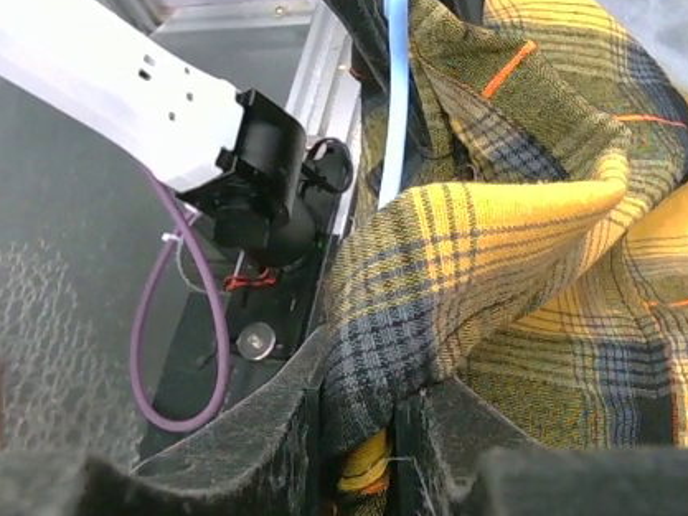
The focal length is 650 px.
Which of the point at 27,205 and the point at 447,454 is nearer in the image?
the point at 447,454

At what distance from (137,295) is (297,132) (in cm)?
22.6

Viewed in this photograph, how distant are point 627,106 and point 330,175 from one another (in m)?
0.398

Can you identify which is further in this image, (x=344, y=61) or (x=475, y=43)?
(x=344, y=61)

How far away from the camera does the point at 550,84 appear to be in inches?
5.25

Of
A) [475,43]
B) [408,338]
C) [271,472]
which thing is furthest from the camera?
[475,43]

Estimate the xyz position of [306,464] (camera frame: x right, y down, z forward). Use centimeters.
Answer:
(-0.5, 2.5, 8.1)

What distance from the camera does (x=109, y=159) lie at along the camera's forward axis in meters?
0.666

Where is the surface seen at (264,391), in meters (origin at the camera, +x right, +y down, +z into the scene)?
(-0.012, 0.021, 0.102)

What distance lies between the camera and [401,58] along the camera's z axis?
0.139 meters

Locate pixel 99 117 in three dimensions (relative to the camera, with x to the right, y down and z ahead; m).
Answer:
(-0.135, -0.078, 0.372)

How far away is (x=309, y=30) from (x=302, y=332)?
329 mm

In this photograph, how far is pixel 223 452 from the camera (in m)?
0.078

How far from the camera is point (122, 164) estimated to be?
2.153 ft

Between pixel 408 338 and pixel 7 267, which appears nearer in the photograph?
pixel 408 338

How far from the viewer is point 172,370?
1.735 ft

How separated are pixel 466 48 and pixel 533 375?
0.261 feet

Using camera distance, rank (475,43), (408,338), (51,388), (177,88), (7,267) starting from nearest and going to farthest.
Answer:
1. (408,338)
2. (475,43)
3. (177,88)
4. (51,388)
5. (7,267)

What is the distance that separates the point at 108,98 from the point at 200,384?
0.240 m

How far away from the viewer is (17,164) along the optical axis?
0.706m

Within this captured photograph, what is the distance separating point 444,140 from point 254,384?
0.382 metres

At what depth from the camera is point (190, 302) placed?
21.82 inches

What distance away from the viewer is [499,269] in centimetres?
10.9
